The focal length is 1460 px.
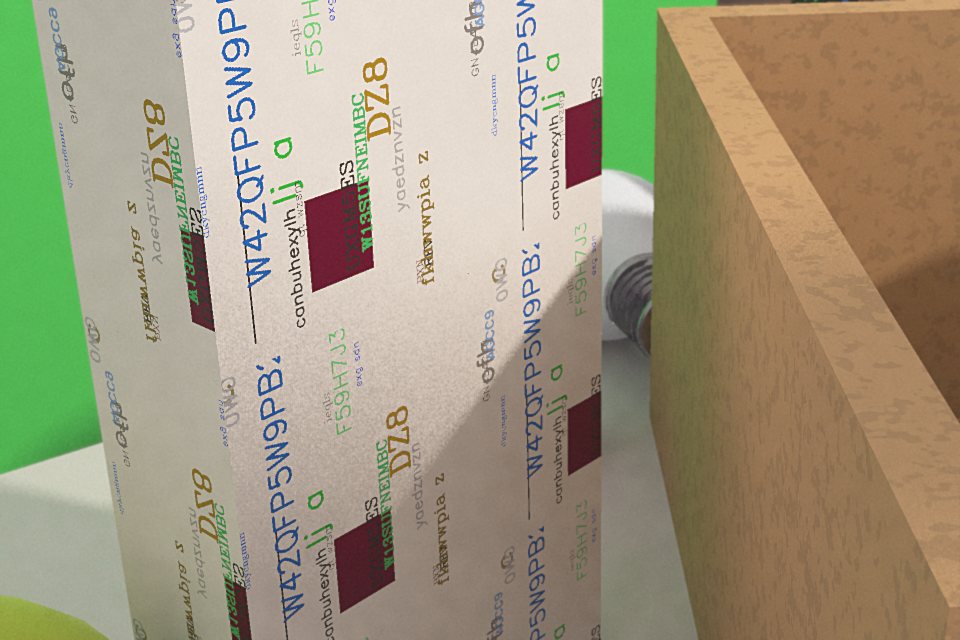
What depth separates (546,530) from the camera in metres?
0.299

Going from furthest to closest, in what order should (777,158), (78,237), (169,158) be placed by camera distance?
(777,158) > (78,237) > (169,158)

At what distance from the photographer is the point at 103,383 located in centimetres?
25.1

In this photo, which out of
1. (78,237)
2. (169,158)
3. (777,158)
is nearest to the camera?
(169,158)

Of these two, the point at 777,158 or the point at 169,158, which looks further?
the point at 777,158

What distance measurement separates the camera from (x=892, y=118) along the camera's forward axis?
1.242 ft

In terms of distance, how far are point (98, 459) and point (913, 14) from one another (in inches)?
9.89

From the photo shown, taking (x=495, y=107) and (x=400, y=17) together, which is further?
(x=495, y=107)

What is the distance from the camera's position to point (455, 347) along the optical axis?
0.860 ft

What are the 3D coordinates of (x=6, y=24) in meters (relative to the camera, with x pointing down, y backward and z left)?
(-0.130, -0.642, 0.208)

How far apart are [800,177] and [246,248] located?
9.9cm

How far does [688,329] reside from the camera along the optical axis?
1.094ft

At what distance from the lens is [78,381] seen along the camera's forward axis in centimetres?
71.9

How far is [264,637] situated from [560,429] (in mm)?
77

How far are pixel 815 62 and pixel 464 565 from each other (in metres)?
0.170

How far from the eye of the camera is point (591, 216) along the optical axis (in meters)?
0.281

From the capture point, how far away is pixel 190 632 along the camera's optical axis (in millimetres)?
259

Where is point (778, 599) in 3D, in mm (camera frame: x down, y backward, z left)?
(44, -232, -47)

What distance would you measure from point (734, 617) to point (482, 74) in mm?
113

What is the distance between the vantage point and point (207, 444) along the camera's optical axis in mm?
233

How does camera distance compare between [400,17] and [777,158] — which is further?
[777,158]

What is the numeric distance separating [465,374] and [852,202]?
164 mm

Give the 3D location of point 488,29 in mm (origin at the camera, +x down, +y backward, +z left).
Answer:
(-49, -246, -1)
